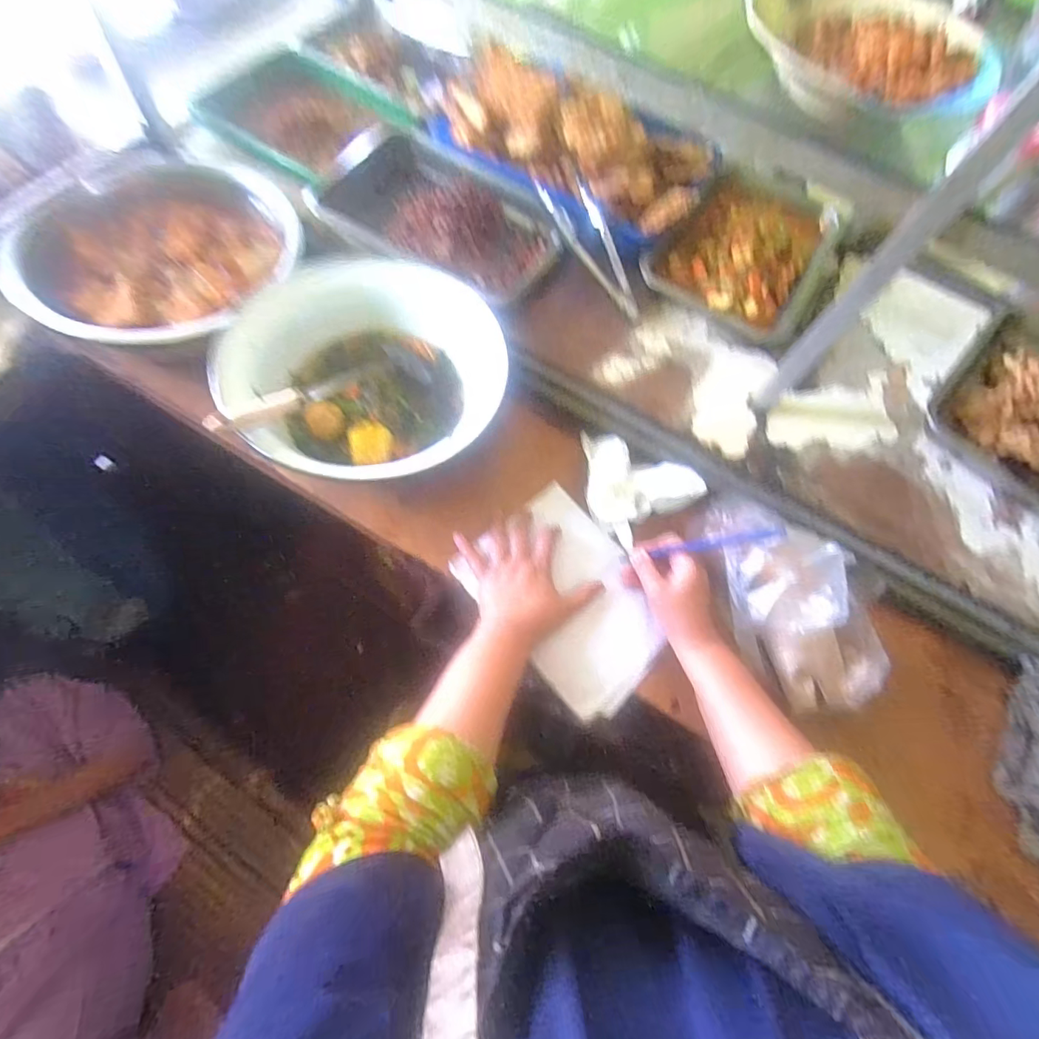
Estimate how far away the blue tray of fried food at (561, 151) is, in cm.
66.5
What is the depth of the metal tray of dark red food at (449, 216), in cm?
64.7
